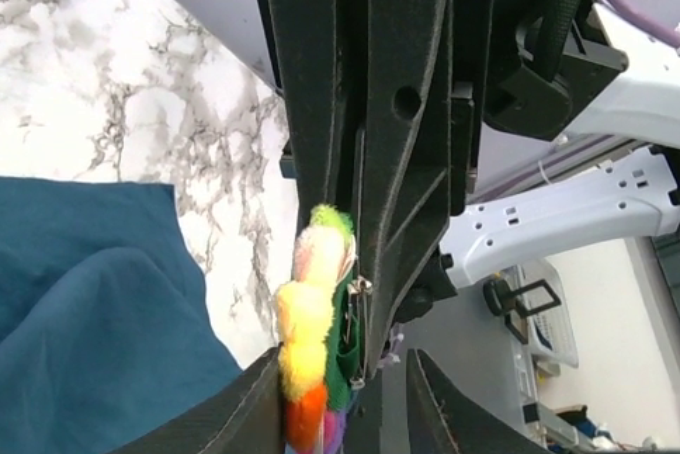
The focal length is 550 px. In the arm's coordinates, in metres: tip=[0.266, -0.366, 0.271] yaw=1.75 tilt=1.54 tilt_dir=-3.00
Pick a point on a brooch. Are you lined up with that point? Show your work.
Brooch: pixel (305, 326)
Where the gripper would land if it went straight down: (339, 364)
Error right in the picture ≈ -0.023 m
Error up in the picture ≈ -0.005 m (as if seen from straight overhead; perspective puts the point's pixel above the landing spot)
Picture right, in the arm's axes = (cos(yaw), sin(yaw)) = (cos(1.75), sin(1.75)) = (-0.178, 0.984)
Picture up, in the arm's axes = (-sin(yaw), cos(yaw)) = (-0.984, -0.178)
Move = error right * picture right + error up * picture up = -0.023 * (-0.178, 0.984) + (-0.005) * (-0.984, -0.178) = (0.009, -0.022) m
New position = tip + move = (0.266, -0.366) + (0.009, -0.022) = (0.275, -0.388) m
Length of the move = sqrt(0.009^2 + (-0.022)^2) = 0.024 m
Lined up (within 0.02 m)? 0.024 >= 0.02, so no
